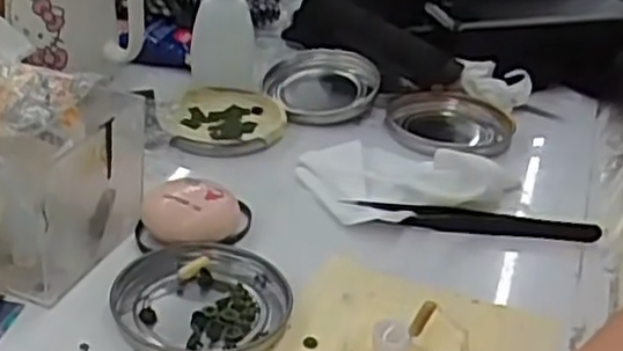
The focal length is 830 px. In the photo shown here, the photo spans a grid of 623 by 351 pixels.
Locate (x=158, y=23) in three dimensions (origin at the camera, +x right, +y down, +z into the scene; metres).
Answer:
(-0.118, -0.117, 0.629)

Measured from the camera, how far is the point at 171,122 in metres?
0.518

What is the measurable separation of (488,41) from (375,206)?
0.206m

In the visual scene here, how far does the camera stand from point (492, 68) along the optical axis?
1.965 feet

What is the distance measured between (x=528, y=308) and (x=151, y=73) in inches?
12.98

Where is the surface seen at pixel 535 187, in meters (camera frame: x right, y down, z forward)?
(0.127, 0.007, 0.493)

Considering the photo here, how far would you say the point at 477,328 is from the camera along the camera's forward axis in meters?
0.376

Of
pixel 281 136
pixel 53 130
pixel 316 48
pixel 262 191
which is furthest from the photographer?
pixel 316 48

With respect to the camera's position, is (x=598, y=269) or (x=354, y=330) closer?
(x=354, y=330)

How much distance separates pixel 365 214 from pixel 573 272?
10.5 centimetres

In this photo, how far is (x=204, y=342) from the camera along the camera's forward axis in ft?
1.141

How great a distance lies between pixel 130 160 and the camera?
411mm

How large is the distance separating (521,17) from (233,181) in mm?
273

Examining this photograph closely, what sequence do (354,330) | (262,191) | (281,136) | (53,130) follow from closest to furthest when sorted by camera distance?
(354,330) < (53,130) < (262,191) < (281,136)

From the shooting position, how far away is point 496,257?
0.437 metres

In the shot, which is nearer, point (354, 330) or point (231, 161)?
point (354, 330)

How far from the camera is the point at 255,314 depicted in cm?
36.9

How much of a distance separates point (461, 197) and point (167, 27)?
297 millimetres

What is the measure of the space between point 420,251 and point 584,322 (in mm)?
88

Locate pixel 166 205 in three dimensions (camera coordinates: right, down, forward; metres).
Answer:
(-0.072, 0.015, 0.405)

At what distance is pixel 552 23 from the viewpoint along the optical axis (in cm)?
62.4

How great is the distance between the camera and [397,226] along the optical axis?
0.440m
